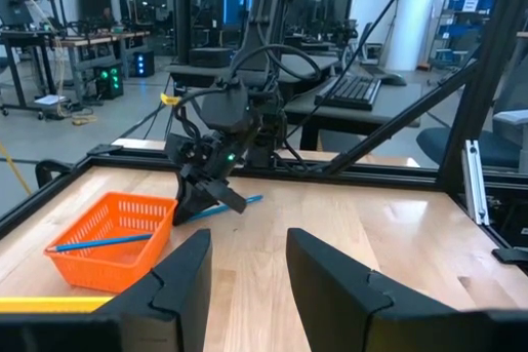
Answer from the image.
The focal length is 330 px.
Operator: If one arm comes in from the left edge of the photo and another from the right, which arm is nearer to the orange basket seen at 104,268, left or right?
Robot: left
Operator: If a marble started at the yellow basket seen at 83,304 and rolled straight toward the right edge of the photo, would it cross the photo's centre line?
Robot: yes
